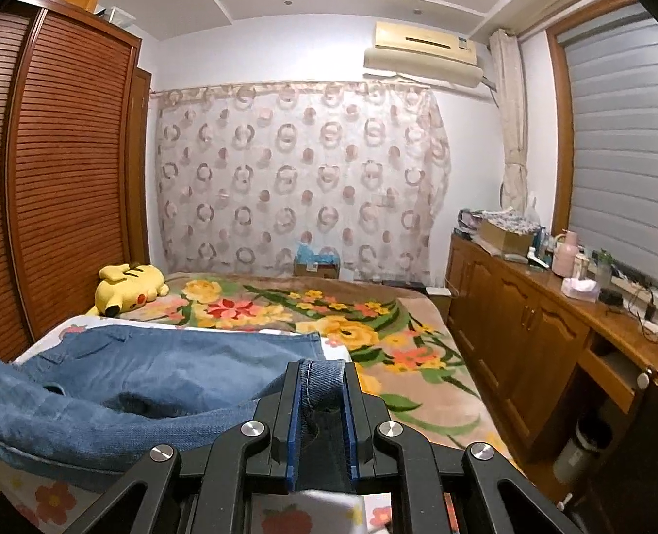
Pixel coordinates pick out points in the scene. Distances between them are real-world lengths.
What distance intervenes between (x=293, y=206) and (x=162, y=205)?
3.250 feet

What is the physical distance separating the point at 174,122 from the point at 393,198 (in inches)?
64.39

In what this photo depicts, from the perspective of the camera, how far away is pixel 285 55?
5.715 ft

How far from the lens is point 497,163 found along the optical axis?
1816 mm

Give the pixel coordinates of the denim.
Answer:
[95,401]

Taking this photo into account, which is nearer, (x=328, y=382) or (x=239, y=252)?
(x=328, y=382)

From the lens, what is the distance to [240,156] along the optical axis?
1920mm

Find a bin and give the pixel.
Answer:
[580,445]

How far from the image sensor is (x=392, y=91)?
1.768 meters

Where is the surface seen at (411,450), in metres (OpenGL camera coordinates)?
(0.021, -0.046, -0.066)

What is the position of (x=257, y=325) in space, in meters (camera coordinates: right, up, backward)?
(-0.246, -0.198, -1.033)

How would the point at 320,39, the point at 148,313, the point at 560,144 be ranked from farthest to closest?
1. the point at 320,39
2. the point at 560,144
3. the point at 148,313

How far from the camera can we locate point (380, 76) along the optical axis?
1747 millimetres

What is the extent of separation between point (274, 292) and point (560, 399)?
1.225 m

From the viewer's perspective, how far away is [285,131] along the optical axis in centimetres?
187.4

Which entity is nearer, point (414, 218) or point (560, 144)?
point (560, 144)

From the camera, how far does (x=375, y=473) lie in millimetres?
64

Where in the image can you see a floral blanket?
[323, 314]

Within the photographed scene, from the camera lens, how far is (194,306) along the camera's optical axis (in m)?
1.118

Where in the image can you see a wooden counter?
(566, 314)

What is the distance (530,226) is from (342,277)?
1207 millimetres
